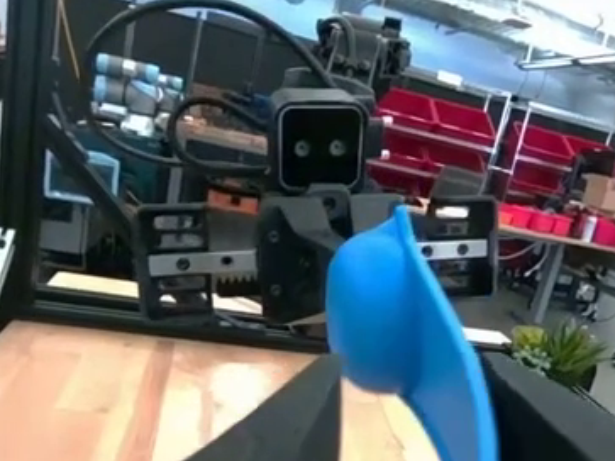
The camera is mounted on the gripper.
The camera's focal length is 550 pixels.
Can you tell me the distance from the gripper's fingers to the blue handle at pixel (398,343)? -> Around 0.7 centimeters
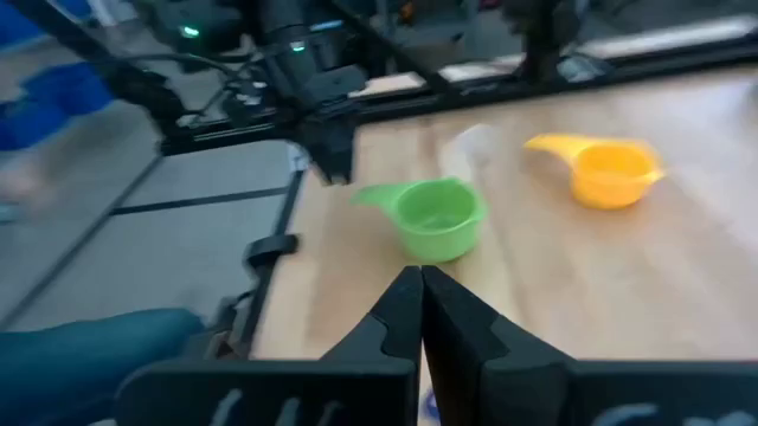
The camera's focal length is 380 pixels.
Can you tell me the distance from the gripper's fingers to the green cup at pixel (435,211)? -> Around 27.2 centimeters
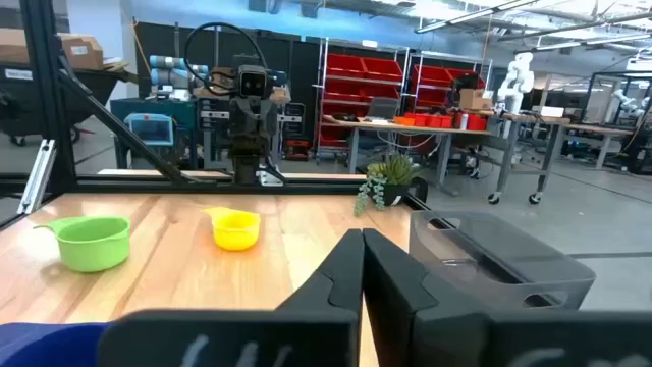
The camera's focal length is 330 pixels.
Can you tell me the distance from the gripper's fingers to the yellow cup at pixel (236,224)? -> Around 43.0 centimeters
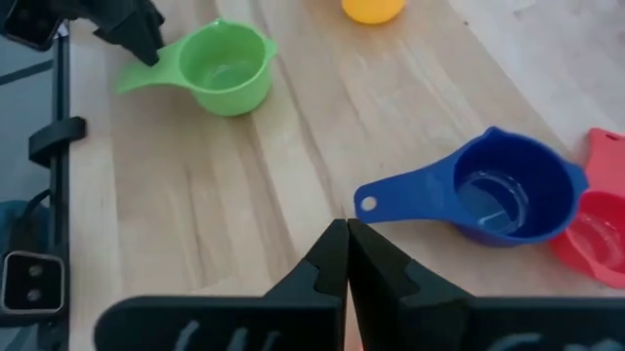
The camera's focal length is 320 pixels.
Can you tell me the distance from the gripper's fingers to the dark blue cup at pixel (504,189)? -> Around 17.5 centimeters
